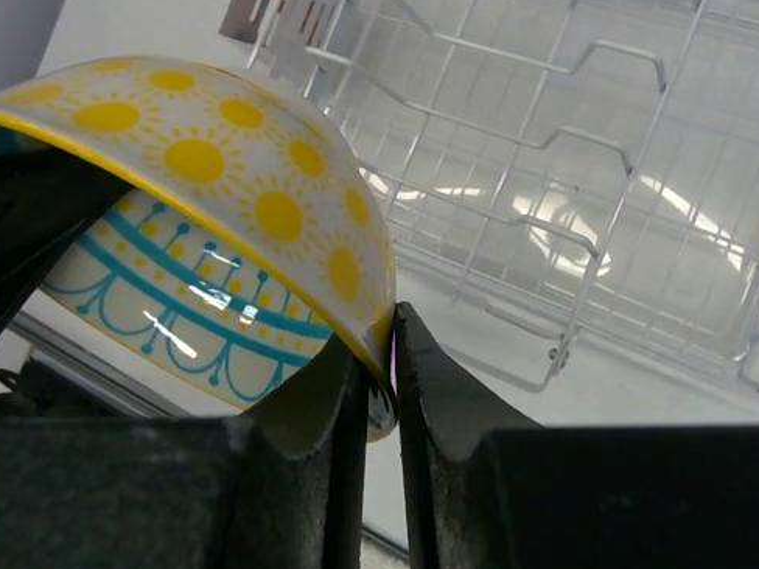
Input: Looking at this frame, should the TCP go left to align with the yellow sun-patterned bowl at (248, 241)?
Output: Yes
